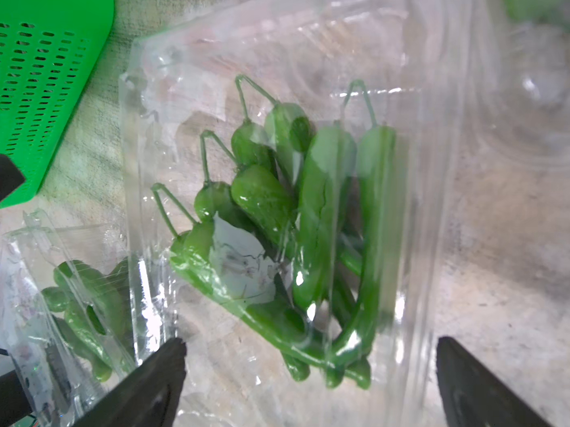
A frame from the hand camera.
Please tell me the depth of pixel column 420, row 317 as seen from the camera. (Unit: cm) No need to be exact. Its depth is about 13cm.
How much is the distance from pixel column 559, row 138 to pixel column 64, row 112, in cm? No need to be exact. 37cm or so.
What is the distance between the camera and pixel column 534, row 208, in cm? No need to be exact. Depth: 10cm.
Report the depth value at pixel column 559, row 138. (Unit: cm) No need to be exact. The camera is 9cm from pixel column 559, row 138.
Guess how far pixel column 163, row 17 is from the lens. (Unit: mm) I'd estimate 204mm.
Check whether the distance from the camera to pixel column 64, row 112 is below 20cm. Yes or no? no
